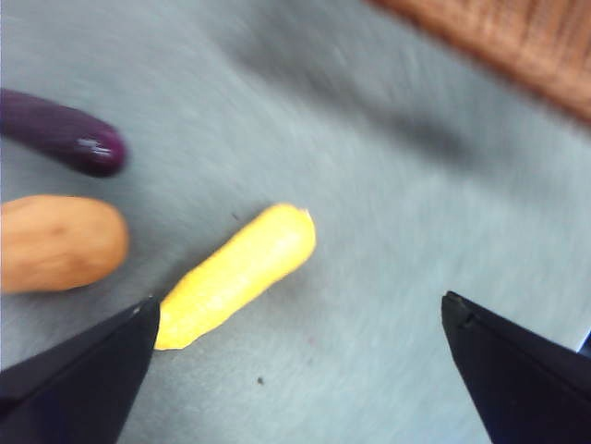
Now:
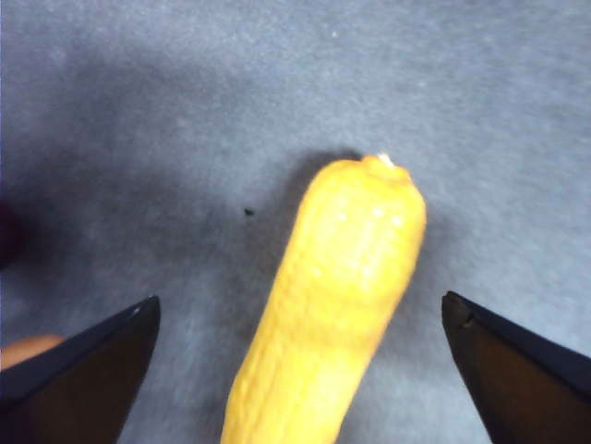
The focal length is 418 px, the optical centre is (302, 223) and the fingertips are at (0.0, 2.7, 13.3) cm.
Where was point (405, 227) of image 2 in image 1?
[309, 234]
